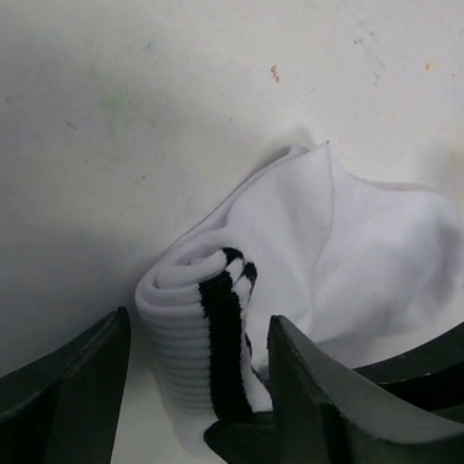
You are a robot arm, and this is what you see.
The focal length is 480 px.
To stack the black strip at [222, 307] on top of the white sock at [334, 251], which way across the picture must the black strip be moved, right or left? right
If this photo were rotated 90 degrees counterclockwise, would the white sock at [334, 251] be below or above the black strip? above
